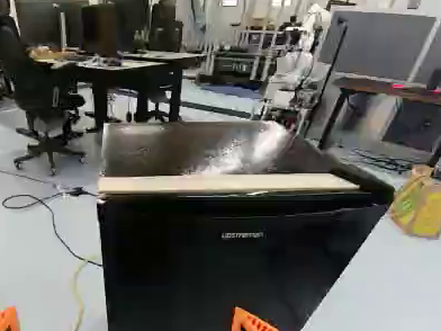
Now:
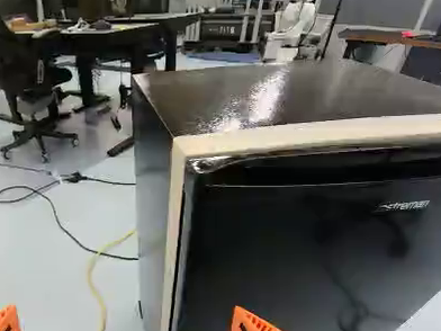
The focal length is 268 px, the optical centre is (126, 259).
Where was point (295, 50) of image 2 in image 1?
[291, 93]
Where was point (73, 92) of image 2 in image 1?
[89, 114]
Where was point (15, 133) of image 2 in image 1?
[29, 147]
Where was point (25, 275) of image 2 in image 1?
[18, 273]
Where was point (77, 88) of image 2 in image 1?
[92, 110]
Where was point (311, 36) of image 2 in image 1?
[309, 81]
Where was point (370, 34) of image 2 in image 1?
[363, 84]
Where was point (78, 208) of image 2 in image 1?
[74, 220]
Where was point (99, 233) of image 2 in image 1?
[89, 243]
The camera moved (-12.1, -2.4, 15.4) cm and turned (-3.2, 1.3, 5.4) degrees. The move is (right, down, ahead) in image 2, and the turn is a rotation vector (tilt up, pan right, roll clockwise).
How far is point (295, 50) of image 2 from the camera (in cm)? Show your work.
Match in image 1: (291, 93)
Lens distortion: too large to triangulate
Depth by eye: about 226.5 cm
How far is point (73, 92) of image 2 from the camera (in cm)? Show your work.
Match in image 1: (89, 114)
Lens distortion: small
Without the rotation = (89, 114) rotated by (3.2, -1.3, -5.4) degrees = (67, 98)
Disparity in x = 67 - 73 = -6 px, too small to triangulate
Depth by eye: about 337.1 cm
